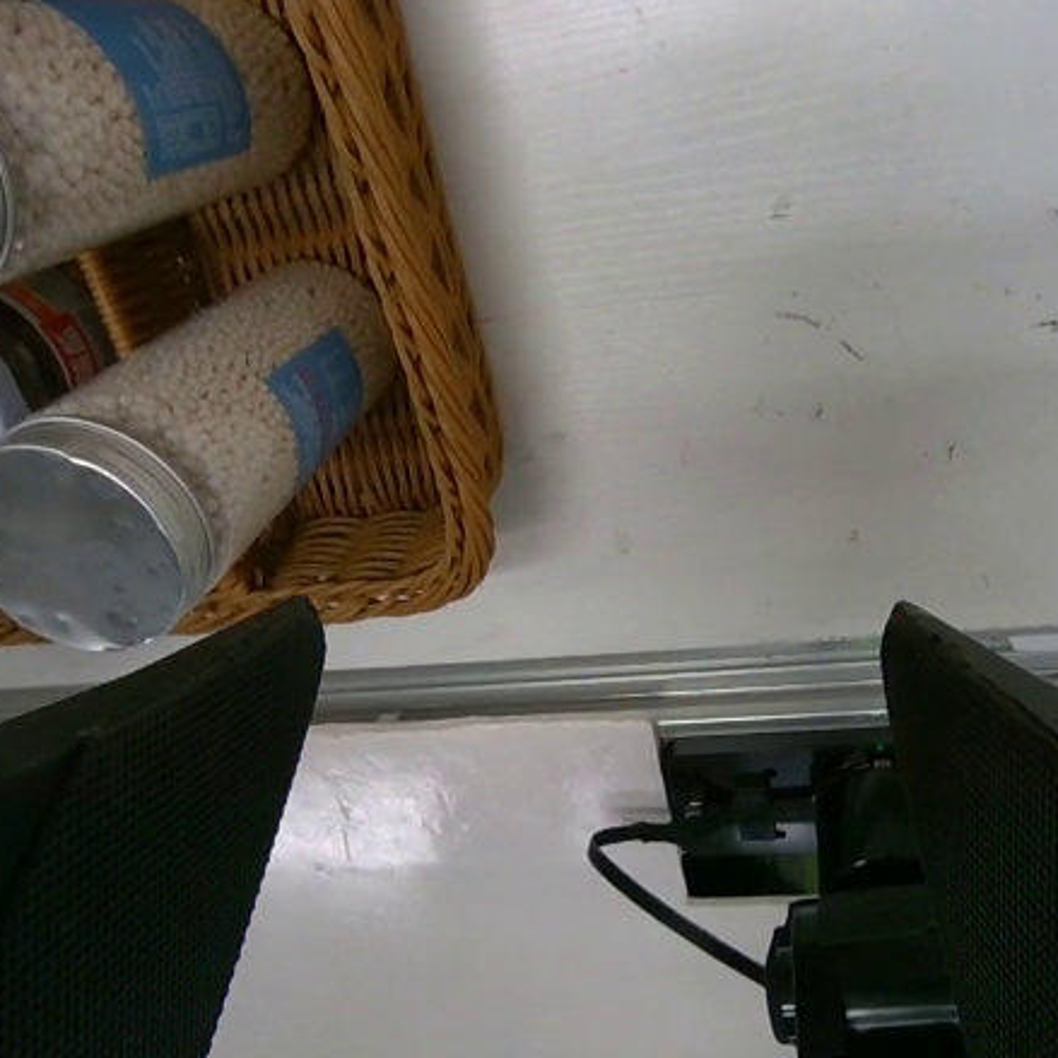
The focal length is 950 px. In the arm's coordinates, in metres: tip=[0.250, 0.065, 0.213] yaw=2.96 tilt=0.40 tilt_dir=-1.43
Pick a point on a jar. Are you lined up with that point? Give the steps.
Jar: at (112, 509)
Going straight down, the gripper lands at: (701, 274)
Offset right in the image ≈ -0.119 m
Offset up in the image ≈ -0.015 m
Image right, in the arm's axes = (cos(yaw), sin(yaw)) = (cos(2.96), sin(2.96)) = (-0.984, 0.181)
Image up, in the arm's axes = (-sin(yaw), cos(yaw)) = (-0.181, -0.984)
Move = offset right × image right + offset up × image up = -0.119 × (-0.984, 0.181) + (-0.015) × (-0.181, -0.984) = (0.120, -0.007) m
New position = tip + move = (0.250, 0.065) + (0.120, -0.007) = (0.370, 0.058) m
Distance to move = √(0.120² + (-0.007)²) = 0.120 m
Lined up (within 0.02 m)? 0.120 ≥ 0.02, so no
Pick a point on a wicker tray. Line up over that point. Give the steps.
Wicker tray: at (389, 533)
Going straight down, the gripper lands at: (701, 274)
Offset right in the image ≈ -0.115 m
Offset up in the image ≈ -0.099 m
Image right, in the arm's axes = (cos(yaw), sin(yaw)) = (cos(2.96), sin(2.96)) = (-0.984, 0.181)
Image up, in the arm's axes = (-sin(yaw), cos(yaw)) = (-0.181, -0.984)
Move = offset right × image right + offset up × image up = -0.115 × (-0.984, 0.181) + (-0.099) × (-0.181, -0.984) = (0.131, 0.077) m
New position = tip + move = (0.250, 0.065) + (0.131, 0.077) = (0.381, 0.142) m
Distance to move = √(0.131² + 0.077²) = 0.152 m
Lined up before moving (within 0.02 m)? 0.152 ≥ 0.02, so no
